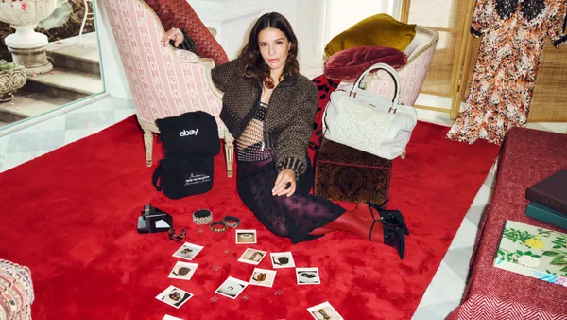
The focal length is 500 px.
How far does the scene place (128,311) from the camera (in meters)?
2.25

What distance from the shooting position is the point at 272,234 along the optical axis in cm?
282

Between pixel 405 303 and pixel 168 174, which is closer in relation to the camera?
pixel 405 303

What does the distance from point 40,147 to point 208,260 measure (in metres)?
2.00

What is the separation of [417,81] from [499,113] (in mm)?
983

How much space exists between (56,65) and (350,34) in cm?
279

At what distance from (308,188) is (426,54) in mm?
1338

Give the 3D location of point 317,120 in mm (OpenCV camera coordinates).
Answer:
(235, -274, 3508)

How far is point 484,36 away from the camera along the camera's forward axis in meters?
3.90

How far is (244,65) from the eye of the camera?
276cm

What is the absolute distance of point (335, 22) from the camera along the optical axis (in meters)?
5.88

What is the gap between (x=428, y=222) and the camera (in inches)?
117

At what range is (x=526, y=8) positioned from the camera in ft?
12.0

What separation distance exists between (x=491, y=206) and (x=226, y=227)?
1.48 meters

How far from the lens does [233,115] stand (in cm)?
278

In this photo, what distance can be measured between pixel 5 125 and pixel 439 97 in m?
3.91

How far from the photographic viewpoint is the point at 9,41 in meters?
4.11

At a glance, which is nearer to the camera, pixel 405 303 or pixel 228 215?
pixel 405 303

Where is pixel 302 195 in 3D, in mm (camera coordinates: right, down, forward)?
(102, 186, 2627)

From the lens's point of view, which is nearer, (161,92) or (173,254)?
(173,254)

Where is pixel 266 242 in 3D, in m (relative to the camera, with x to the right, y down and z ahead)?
(-0.10, 0.45, 2.75)
